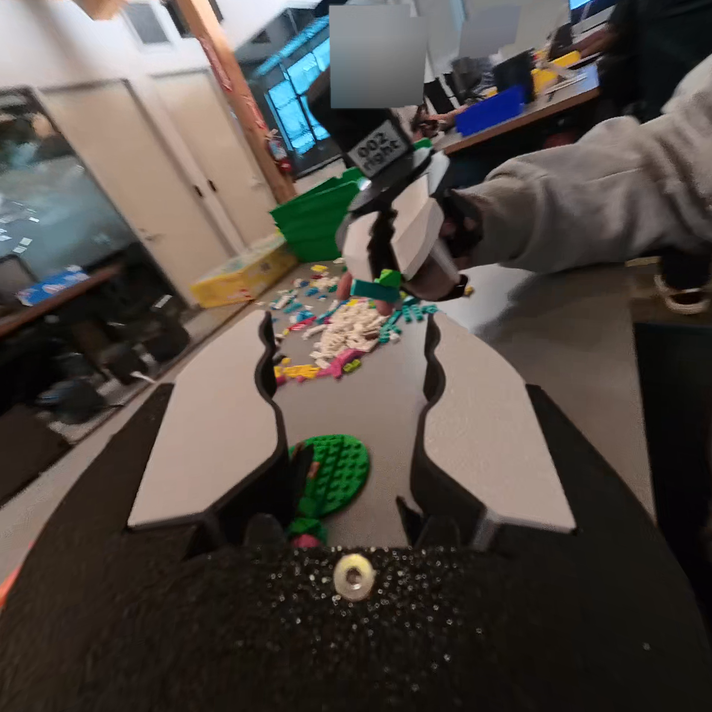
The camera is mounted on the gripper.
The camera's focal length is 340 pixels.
The estimated depth of the spot at pixel (225, 57) from the camera is 3.012 m.
Of the spot at pixel (124, 364) and the spot at pixel (126, 38), the camera is closer to the spot at pixel (124, 364).
Of the spot at pixel (637, 65) and the spot at pixel (500, 256), the one farther from the camera is the spot at pixel (637, 65).
From the lens, the spot at pixel (285, 222) is about 0.693 m away.
In camera coordinates, the spot at pixel (620, 306) has a depth of 0.258 m.
The direct distance between the spot at pixel (124, 364) and the spot at pixel (225, 57) works out to 3.801 m.
